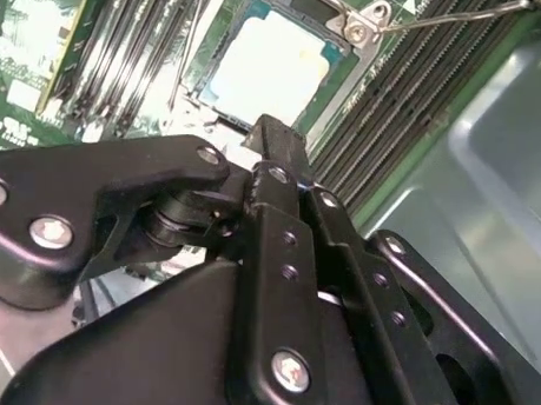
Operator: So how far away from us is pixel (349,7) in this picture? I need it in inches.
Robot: 7.8
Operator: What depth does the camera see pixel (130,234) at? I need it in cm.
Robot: 10.5
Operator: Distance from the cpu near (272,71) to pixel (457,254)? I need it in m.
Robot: 0.111
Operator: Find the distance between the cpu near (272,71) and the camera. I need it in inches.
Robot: 8.1
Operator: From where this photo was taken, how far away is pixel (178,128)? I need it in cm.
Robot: 22.8
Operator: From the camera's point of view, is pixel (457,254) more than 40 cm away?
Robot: no
